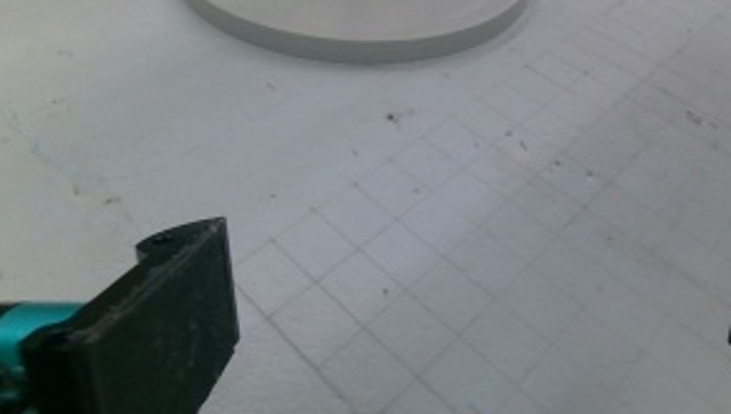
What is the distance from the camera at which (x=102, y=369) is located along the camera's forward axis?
2.53 inches

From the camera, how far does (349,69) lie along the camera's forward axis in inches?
10.38

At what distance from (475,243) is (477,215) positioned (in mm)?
14

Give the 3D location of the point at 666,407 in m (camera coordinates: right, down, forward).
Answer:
(0.093, 0.062, 0.158)

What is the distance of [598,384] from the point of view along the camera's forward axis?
0.163 meters

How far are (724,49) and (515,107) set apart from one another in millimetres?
144

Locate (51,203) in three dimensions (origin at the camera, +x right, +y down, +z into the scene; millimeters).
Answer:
(-111, -1, 210)

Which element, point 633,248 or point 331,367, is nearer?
point 331,367

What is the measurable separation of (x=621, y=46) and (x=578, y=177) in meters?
0.110

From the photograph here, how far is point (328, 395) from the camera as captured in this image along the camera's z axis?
0.163 metres

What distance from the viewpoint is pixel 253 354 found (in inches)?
6.75

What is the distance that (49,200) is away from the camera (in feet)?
0.691

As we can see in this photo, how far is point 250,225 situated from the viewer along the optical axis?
20.3cm

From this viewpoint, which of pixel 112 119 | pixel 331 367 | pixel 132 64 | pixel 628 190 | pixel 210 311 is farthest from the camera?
pixel 132 64

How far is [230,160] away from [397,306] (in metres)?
0.092

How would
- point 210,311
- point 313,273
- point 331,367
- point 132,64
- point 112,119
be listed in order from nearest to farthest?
1. point 210,311
2. point 331,367
3. point 313,273
4. point 112,119
5. point 132,64

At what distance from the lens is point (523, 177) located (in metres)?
0.220

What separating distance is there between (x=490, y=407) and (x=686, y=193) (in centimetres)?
13.0

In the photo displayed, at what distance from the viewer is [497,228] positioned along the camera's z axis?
0.666 ft

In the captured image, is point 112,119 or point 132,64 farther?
point 132,64

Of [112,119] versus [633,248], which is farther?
[112,119]

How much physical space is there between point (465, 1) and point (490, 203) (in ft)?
0.436

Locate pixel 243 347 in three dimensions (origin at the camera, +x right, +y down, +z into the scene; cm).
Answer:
(-3.7, 4.3, 17.3)
